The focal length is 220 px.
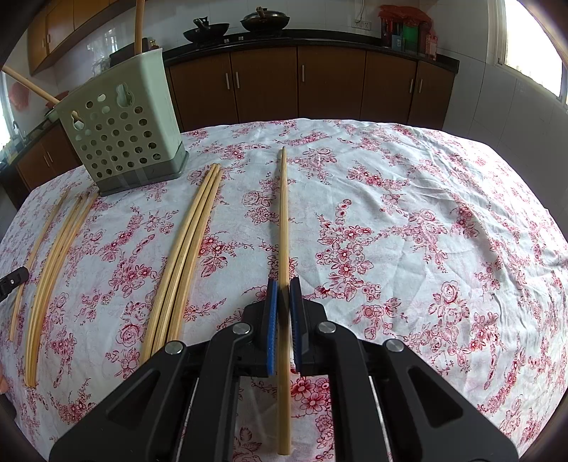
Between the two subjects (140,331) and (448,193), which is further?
(448,193)

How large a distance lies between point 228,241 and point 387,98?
1.49 m

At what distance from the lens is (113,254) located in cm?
14.9

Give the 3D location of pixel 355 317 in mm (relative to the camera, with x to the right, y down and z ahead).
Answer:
(42, 50, 116)

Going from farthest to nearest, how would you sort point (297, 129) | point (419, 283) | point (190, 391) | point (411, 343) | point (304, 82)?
point (304, 82), point (297, 129), point (419, 283), point (411, 343), point (190, 391)

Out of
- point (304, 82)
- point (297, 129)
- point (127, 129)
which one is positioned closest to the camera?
point (127, 129)

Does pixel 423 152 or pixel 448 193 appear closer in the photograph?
pixel 448 193

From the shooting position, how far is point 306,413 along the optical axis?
3.22 inches

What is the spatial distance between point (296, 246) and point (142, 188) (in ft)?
0.62

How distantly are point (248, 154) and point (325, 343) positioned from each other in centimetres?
21.4

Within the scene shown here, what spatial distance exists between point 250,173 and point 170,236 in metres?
0.10

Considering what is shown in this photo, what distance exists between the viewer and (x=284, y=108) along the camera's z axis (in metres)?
1.20

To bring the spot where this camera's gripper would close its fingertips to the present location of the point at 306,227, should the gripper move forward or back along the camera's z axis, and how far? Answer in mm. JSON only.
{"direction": "forward", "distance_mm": 34}

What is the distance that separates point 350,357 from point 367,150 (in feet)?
0.80

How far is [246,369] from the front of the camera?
66 mm

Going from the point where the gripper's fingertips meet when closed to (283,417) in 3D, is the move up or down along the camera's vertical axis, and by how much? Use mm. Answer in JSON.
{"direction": "down", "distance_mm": 57}

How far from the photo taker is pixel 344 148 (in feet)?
0.80

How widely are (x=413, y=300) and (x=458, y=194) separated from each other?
157mm

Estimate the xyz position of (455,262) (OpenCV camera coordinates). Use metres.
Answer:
(0.136, 0.025, 0.132)

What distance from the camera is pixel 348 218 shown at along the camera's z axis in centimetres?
16.9

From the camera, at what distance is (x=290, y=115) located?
4.056ft

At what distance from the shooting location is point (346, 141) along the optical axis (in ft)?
0.84

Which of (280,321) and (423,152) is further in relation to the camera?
(423,152)

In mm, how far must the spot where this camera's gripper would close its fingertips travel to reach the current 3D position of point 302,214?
67

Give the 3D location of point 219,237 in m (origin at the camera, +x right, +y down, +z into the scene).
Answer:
(-0.048, 0.005, 0.159)

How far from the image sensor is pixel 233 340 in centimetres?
7.1

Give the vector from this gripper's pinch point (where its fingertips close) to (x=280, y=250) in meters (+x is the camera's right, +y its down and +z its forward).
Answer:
(-0.003, -0.024, 0.016)
